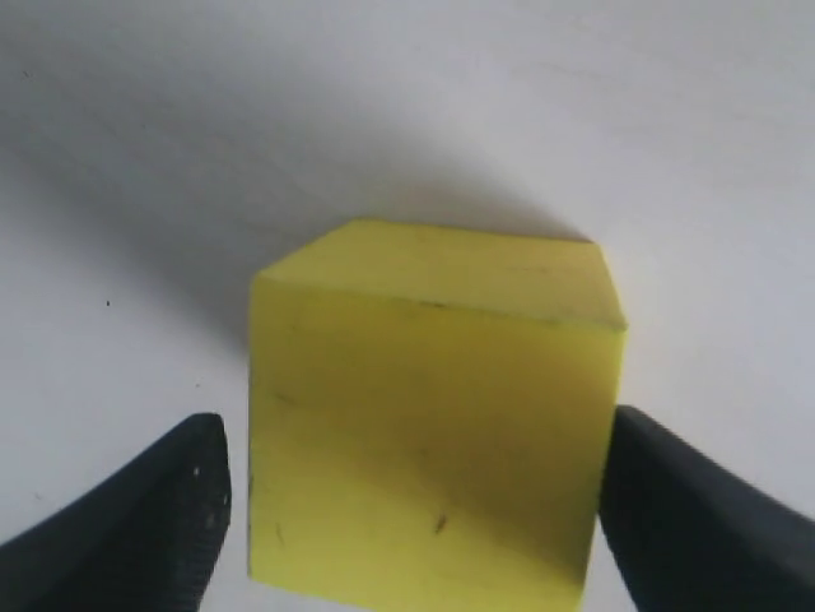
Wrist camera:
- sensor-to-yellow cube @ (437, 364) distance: 10 cm
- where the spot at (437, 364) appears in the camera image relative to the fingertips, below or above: above
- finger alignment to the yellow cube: right 0 cm; up 3 cm
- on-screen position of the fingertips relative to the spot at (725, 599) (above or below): above
